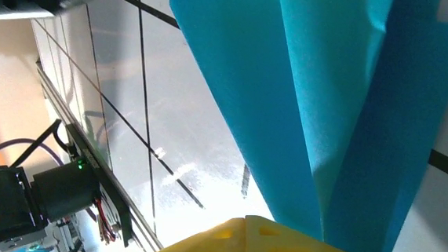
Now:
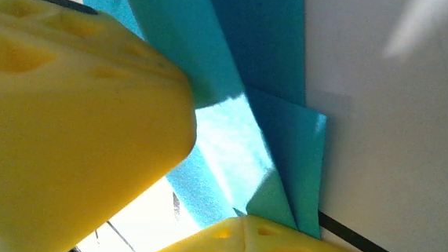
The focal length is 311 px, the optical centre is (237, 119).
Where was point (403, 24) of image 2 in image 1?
out of view
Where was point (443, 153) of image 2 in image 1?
out of view
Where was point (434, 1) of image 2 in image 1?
out of view
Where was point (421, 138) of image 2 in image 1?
out of view
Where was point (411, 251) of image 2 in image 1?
out of view
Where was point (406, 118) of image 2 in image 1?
out of view
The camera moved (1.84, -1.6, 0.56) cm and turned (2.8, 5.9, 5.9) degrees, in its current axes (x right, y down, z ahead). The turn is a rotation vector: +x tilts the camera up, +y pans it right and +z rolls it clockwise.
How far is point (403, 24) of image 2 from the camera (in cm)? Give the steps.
Same point in image 1: out of view, so can't triangulate
Depth by eye ≈ 4.8 cm
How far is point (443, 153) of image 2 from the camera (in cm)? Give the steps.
Same point in image 1: out of view, so can't triangulate
Depth by eye ≈ 5.0 cm
